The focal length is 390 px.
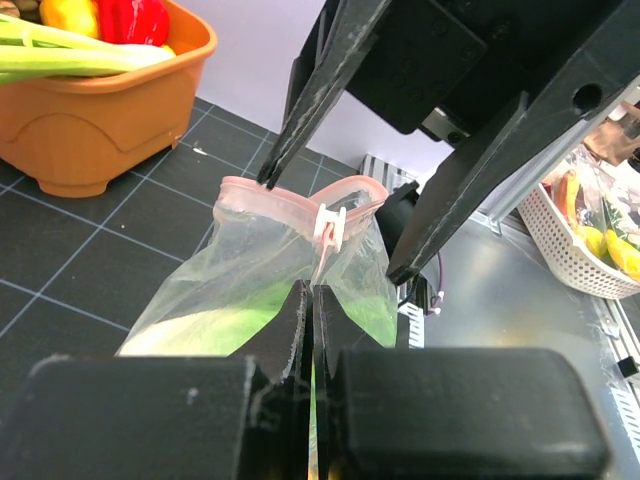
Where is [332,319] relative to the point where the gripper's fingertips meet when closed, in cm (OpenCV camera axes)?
(0.6, 0.2, -4.6)

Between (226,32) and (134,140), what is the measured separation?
30.5cm

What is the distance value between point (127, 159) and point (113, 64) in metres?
0.134

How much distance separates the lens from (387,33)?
15.1cm

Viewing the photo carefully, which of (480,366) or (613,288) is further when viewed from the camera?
(613,288)

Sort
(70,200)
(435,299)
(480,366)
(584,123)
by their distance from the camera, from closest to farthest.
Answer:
(480,366) < (70,200) < (435,299) < (584,123)

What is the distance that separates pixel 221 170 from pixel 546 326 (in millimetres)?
588

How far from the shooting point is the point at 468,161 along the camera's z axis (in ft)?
0.426

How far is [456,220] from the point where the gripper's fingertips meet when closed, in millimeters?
59

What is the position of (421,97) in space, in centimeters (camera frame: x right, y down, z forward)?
(4.1, -6.0, 16.1)

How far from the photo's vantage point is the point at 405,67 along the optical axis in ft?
0.513

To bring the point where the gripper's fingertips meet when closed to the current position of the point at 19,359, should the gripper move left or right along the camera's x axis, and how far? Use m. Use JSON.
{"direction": "left", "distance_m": 0.258}

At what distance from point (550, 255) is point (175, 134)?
0.703m

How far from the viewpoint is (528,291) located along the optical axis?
0.699 metres

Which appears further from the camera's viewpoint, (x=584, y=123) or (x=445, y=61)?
(x=584, y=123)

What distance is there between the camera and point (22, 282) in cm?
37.9

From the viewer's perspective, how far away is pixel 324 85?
0.117m

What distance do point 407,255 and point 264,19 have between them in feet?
2.076

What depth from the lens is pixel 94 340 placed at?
37.1 centimetres

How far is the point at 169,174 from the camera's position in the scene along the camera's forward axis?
550 millimetres

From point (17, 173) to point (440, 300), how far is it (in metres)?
0.573

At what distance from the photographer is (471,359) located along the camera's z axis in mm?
34

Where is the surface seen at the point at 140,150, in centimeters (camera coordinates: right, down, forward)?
(-22.6, -11.5, 48.8)

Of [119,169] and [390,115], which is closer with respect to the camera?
[390,115]

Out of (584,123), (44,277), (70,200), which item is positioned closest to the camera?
(44,277)

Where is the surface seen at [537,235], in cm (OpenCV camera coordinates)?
(43.7, -1.3, 78.7)

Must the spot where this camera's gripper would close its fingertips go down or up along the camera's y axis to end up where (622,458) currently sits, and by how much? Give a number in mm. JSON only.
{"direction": "down", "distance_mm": 274}
